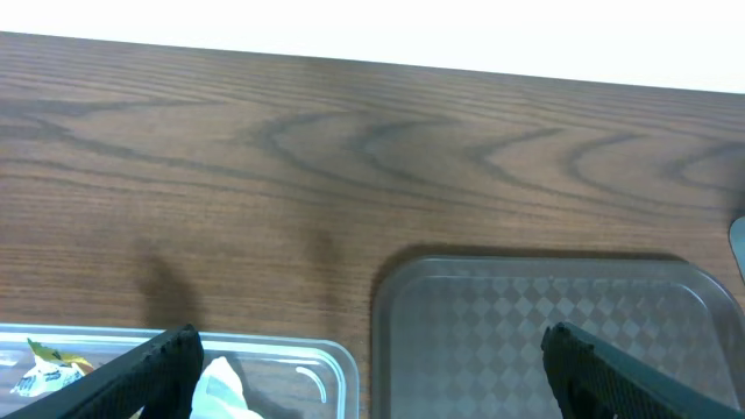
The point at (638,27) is 2.7 inches above the table.
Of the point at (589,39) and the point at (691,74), the point at (691,74) is lower.
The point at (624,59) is 1.2 inches above the table.
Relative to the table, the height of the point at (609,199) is 0.0 inches.
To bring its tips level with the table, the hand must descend 7.9 inches.
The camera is 11.9 inches above the table.
